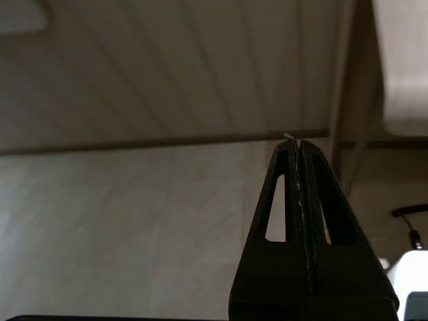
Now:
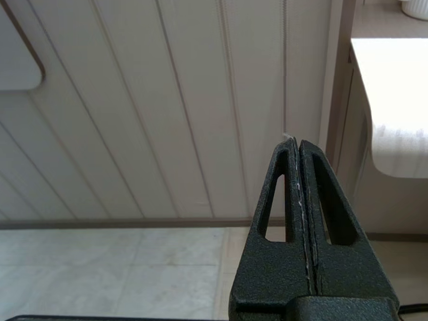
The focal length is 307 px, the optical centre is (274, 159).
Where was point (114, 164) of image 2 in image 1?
[136, 94]
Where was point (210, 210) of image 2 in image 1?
[232, 128]
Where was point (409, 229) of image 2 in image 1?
[422, 137]
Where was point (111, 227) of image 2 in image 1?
[143, 148]
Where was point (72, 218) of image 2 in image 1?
[107, 142]
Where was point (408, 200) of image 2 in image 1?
hidden
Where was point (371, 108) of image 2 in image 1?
[387, 73]
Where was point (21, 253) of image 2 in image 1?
[72, 174]
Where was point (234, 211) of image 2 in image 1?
[254, 128]
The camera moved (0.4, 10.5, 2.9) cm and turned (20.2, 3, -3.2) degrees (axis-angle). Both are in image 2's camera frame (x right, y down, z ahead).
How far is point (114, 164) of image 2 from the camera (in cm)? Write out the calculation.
In image 1: (136, 94)
Lens distortion: small
Without the rotation = (136, 94) rotated by (-20.2, -3, 3.2) degrees = (119, 195)
Parallax in y = 195 - 164 = 31 px
Pixels from centre = 195 - 159 = 36 px
Depth = (focal length * move down - pixels from centre * move ahead) / parallax = (307 * 10.5 - 36 * 2.9) / 31 = (3223.5 - 104.4) / 31 = 3119.1 / 31 = 100.6 cm
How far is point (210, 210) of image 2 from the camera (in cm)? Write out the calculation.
In image 1: (232, 128)
Lens distortion: small
Without the rotation = (232, 128) rotated by (-20.2, -3, 3.2) degrees = (213, 235)
Parallax in y = 235 - 210 = 25 px
Pixels from centre = 235 - 159 = 76 px
Depth = (focal length * move down - pixels from centre * move ahead) / parallax = (307 * 10.5 - 76 * 2.9) / 25 = (3223.5 - 220.4) / 25 = 3003.1 / 25 = 120.1 cm
